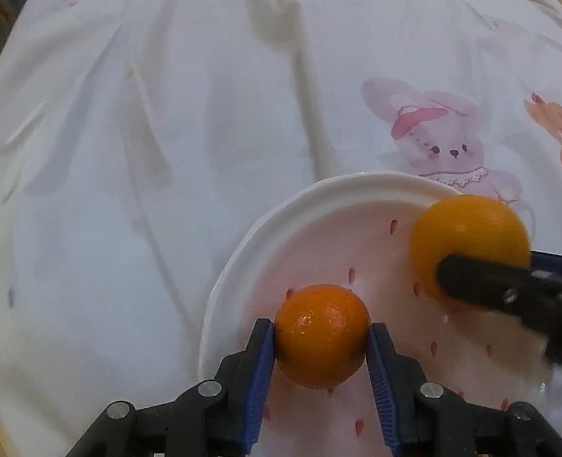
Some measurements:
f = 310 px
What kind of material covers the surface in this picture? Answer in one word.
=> Cloth
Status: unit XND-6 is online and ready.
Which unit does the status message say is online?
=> The unit that is online is XND-6.
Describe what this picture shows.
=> Black gripper fingers are around a round orange fruit over a pale plate with small red marks, with a second orange fruit on the right and a white cloth with a pink cartoon animal underneath.
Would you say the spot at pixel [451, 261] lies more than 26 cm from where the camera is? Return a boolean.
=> False
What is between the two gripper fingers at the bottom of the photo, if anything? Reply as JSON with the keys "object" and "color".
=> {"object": "round fruit", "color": "orange"}
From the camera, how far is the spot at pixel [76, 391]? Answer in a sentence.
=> The distance from the camera to the spot at pixel [76, 391] is 10.4 cm.
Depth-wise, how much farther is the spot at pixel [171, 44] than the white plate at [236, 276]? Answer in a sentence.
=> Relative to the white plate at [236, 276], the spot at pixel [171, 44] is further back by 7.2 cm.
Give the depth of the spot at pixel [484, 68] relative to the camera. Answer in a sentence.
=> The spot at pixel [484, 68] lies at roughly 22.9 cm from the camera.
